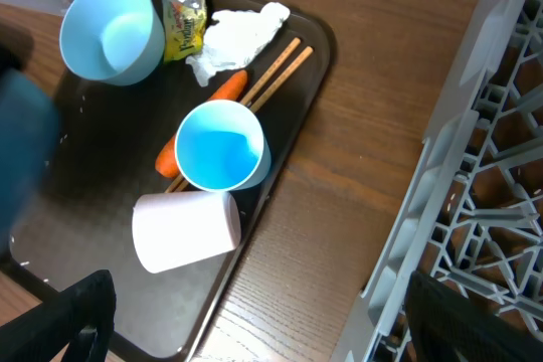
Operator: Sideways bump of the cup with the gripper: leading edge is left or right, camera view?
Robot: Left
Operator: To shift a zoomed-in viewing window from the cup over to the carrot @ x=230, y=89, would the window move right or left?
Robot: Right
